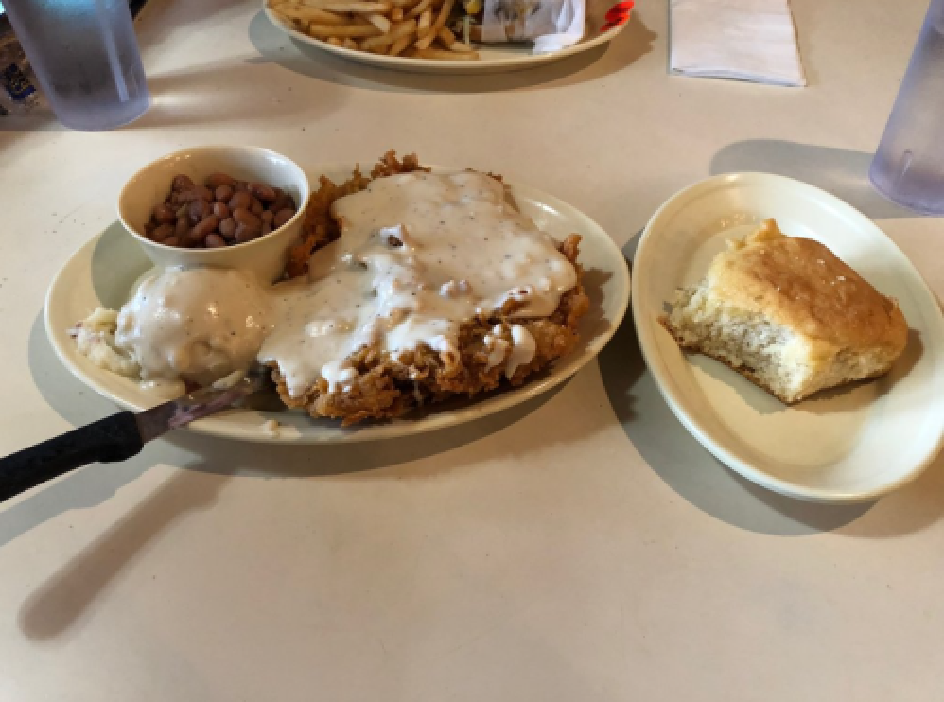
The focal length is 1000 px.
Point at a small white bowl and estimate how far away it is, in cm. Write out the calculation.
Position in the image: (197, 171)
Opposite edges: (118, 199), (303, 212)
Apparent size = sqrt((303 - 118)^2 + (212 - 199)^2) = 185 px
True size: about 9.3 cm
Depth = focal length * true size / apparent size = 1000 * 9.3 / 185 = 50.3 cm
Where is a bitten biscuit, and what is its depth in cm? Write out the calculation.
Position in the image: (789, 316)
Opposite edges: (676, 294), (907, 341)
Apparent size = sqrt((907 - 676)^2 + (341 - 294)^2) = 236 px
True size: about 11.7 cm
Depth = focal length * true size / apparent size = 1000 * 11.7 / 236 = 49.6 cm
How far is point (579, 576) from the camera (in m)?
0.444
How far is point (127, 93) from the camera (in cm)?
66.6
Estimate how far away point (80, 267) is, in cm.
50.4
